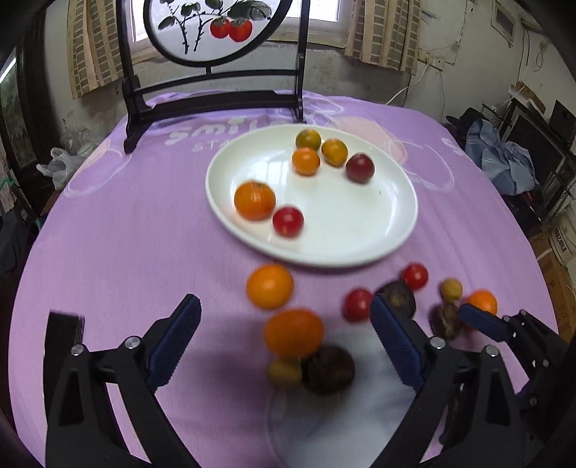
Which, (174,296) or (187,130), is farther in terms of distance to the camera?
(187,130)

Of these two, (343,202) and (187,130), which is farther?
(187,130)

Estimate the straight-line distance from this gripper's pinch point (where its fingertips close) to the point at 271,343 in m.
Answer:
0.042

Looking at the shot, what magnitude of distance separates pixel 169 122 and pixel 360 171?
16.19 inches

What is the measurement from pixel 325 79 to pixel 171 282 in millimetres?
1069

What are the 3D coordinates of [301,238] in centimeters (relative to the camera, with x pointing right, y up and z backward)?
(1.7, -0.1, -22.4)

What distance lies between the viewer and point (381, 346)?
16.6 centimetres

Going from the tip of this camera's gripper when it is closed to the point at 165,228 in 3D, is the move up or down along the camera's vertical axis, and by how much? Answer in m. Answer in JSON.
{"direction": "up", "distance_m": 0.046}

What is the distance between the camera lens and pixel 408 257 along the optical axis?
0.736ft

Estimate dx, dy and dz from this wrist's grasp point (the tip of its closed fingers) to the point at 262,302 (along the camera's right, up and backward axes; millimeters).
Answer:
(-17, -17, -37)

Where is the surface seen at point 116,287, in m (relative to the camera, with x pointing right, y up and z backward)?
(-0.178, -0.053, -0.180)

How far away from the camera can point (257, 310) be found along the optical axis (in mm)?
184

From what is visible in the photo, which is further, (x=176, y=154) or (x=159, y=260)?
(x=176, y=154)

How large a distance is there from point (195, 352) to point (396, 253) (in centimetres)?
22.6

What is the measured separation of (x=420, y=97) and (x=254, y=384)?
1.361m

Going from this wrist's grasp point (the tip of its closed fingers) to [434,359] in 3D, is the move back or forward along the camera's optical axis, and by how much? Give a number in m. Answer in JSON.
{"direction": "back", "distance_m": 0.072}

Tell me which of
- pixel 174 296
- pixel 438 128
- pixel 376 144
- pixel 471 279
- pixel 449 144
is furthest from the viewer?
pixel 438 128

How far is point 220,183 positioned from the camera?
24.9 cm

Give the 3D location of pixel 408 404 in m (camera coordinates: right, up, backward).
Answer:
(0.109, -0.148, -0.131)

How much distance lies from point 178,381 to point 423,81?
1405mm

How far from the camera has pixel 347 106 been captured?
0.443 metres

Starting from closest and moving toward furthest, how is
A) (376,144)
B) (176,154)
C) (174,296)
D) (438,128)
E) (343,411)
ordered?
(343,411), (174,296), (176,154), (376,144), (438,128)

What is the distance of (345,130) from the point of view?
0.372 metres

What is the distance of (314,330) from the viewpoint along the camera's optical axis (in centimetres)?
14.5

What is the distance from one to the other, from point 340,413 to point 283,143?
13.53 inches

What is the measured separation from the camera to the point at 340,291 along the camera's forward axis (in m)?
0.198

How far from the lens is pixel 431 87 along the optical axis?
796 mm
